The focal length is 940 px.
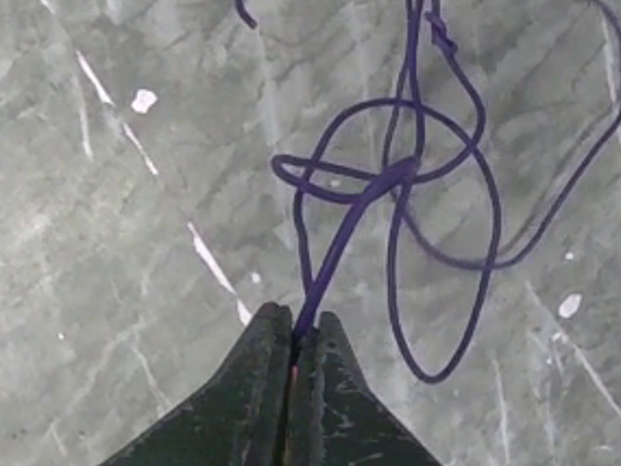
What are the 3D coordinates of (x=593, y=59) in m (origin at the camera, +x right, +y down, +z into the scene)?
(0.087, -0.053, 0.283)

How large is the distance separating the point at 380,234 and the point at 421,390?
0.050 meters

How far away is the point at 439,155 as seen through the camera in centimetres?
28.2

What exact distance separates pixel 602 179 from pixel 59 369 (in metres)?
0.173

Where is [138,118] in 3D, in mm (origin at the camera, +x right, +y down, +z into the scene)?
(-50, -33, 275)

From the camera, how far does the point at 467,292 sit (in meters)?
0.286

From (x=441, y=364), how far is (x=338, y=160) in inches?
2.75

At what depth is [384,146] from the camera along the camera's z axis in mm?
281

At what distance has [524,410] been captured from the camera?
0.954ft

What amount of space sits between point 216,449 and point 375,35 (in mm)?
206

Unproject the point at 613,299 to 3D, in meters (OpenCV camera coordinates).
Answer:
(0.095, 0.021, 0.290)

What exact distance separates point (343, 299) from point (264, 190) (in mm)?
40

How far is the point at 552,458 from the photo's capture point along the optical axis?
29.3cm

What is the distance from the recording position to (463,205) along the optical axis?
284 millimetres

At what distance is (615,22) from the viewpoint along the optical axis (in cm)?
28.2

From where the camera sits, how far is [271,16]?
0.275m

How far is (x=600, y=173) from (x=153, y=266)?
13.8cm

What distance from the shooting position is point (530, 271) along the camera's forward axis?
287mm
